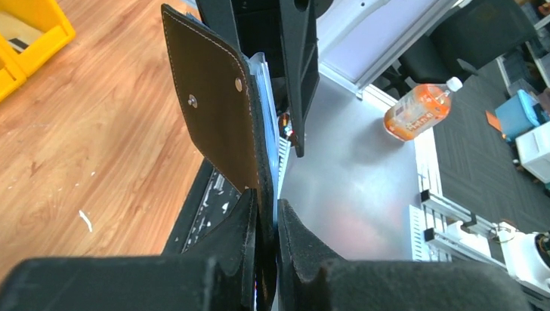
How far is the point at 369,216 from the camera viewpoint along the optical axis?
70.0cm

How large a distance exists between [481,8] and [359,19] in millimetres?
2378

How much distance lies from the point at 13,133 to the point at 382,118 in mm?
821

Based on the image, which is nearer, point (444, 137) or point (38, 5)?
point (38, 5)

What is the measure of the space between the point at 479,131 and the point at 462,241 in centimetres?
305.5

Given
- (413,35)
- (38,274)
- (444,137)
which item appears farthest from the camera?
(444,137)

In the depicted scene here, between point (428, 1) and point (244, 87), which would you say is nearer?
point (244, 87)

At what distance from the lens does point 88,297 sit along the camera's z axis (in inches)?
1.23

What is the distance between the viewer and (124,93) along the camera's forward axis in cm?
55.7

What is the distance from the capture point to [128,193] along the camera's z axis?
477mm

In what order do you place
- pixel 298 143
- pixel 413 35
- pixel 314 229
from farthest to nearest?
pixel 413 35
pixel 314 229
pixel 298 143

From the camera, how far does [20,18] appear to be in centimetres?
52.0

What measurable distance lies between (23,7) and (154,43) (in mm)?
211

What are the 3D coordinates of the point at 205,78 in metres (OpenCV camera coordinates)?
(-0.033, -0.037, 0.158)

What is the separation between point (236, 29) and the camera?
180mm

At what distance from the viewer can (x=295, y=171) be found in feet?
2.162

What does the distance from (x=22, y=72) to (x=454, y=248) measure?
2.938 feet

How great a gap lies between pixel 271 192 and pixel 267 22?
11.7 cm

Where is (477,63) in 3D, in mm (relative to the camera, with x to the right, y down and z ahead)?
(1352, -614, 2191)

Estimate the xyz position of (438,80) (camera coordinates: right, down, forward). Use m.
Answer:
(1.128, -0.518, 2.262)

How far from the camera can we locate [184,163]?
1.795ft

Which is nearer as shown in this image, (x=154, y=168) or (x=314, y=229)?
(x=154, y=168)

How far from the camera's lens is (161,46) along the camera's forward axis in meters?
0.653
